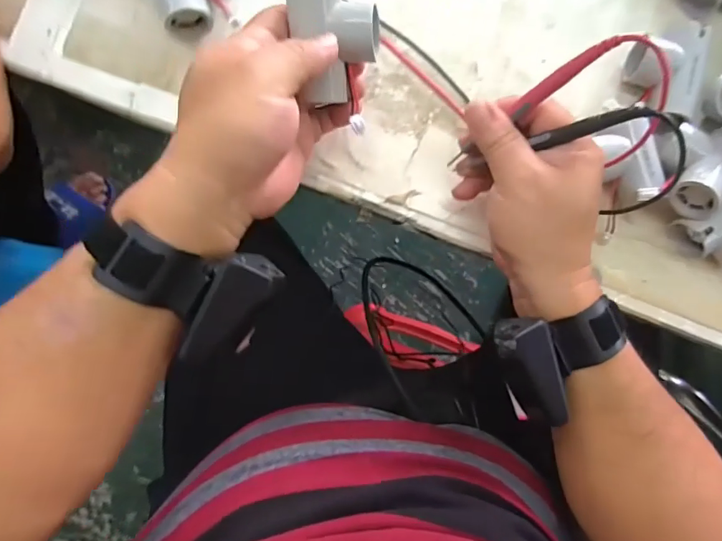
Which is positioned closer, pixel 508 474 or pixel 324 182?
pixel 508 474

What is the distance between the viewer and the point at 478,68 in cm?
35.8

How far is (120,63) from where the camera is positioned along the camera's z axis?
1.261 ft

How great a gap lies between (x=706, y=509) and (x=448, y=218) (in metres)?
0.25

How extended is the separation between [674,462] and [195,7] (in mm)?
445

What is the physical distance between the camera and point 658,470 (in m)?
0.26

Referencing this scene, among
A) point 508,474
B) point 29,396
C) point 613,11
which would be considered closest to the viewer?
point 29,396

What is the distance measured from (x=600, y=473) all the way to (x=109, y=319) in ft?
0.99

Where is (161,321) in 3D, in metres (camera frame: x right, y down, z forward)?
(-0.111, 0.029, 0.287)

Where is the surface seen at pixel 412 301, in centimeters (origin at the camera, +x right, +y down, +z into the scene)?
(12.8, 7.3, 108.3)

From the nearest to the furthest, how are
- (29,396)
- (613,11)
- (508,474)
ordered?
(29,396), (508,474), (613,11)

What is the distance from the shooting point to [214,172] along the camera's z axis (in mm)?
256

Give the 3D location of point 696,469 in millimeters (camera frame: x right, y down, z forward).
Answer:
(208, 123, 259)

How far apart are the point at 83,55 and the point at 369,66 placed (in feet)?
0.70

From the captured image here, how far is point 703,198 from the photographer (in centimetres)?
29.7

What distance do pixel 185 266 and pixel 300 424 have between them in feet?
0.48

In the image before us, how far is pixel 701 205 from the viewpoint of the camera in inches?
11.83

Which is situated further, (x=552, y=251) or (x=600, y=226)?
(x=600, y=226)

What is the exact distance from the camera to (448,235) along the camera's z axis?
353 mm

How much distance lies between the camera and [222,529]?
0.873 ft

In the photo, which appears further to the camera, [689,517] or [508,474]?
[508,474]

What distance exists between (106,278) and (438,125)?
0.24 m

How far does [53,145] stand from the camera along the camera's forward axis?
1259 mm
